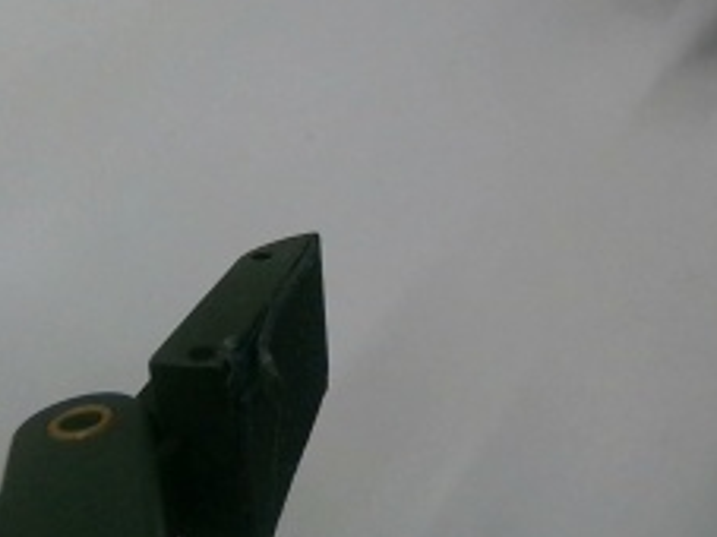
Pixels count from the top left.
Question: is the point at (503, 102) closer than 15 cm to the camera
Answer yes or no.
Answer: no

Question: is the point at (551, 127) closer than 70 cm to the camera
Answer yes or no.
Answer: yes

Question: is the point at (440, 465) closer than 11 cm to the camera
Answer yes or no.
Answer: no

